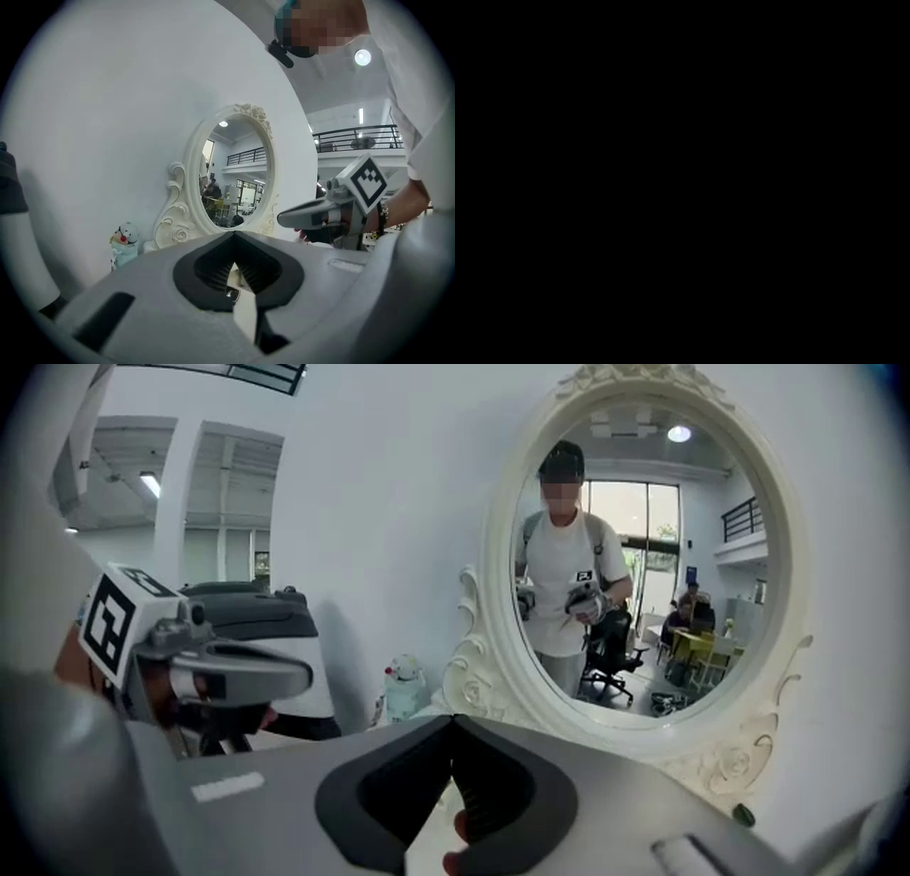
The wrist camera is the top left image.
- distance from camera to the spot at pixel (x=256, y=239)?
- about 8.6 centimeters
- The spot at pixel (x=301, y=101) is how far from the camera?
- about 314.0 centimeters
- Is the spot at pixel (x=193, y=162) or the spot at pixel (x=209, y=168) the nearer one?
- the spot at pixel (x=193, y=162)
